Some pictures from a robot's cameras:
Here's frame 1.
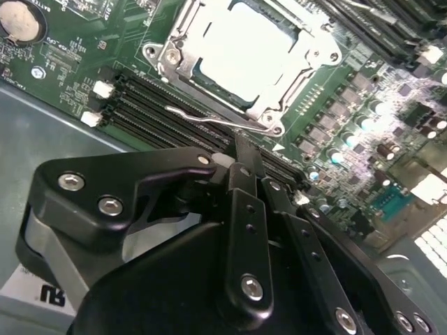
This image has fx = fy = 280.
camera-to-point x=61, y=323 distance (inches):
3.6
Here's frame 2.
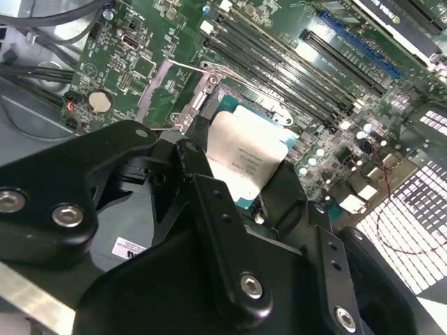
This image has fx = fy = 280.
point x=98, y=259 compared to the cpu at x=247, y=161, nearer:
cpu at x=247, y=161
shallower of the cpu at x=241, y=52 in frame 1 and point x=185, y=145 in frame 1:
cpu at x=241, y=52 in frame 1
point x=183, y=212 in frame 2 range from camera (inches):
3.6
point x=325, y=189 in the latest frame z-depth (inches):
12.2
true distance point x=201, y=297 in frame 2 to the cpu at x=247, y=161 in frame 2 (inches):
3.6
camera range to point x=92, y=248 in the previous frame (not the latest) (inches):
2.7
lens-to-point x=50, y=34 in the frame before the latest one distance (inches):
6.2
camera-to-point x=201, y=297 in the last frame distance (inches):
2.5
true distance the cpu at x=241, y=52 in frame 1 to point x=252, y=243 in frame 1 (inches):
4.7
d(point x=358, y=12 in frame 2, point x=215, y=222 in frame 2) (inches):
6.3
